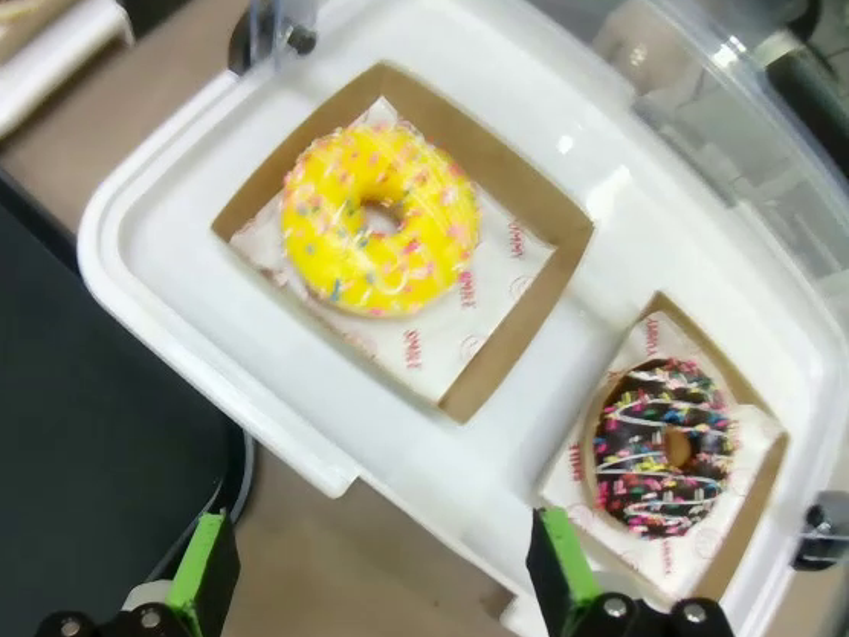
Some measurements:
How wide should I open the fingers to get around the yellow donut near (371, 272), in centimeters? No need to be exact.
About 9 cm.
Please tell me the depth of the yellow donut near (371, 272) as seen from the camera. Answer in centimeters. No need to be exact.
About 23 cm.
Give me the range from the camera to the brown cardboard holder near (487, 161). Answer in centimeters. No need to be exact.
About 27 cm.
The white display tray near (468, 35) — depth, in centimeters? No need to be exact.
About 31 cm.
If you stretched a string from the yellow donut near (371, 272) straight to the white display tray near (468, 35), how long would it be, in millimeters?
About 192 mm.
